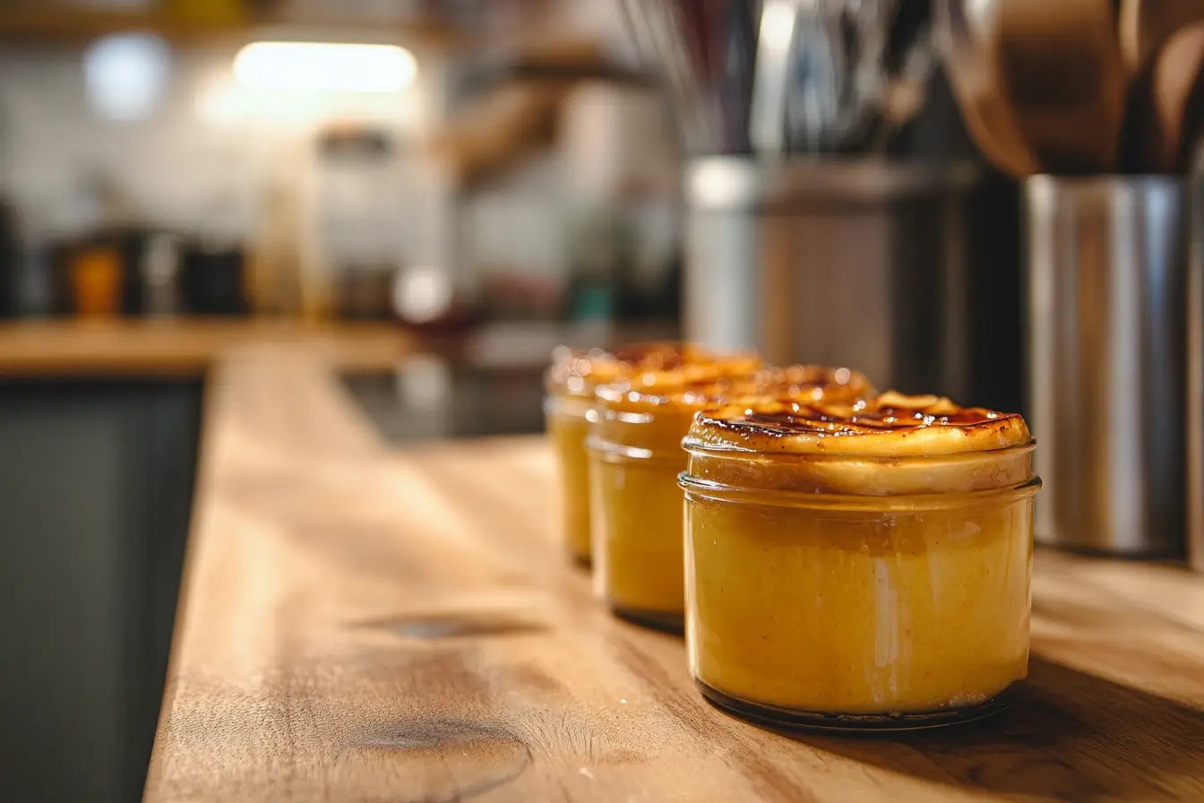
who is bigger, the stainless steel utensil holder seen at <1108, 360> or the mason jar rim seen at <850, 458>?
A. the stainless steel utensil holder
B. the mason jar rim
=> A
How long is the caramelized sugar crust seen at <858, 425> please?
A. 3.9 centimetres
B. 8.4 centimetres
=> B
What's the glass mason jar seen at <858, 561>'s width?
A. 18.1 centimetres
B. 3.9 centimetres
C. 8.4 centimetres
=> C
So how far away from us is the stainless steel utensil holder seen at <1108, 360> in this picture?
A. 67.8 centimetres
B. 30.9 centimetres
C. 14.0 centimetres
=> A
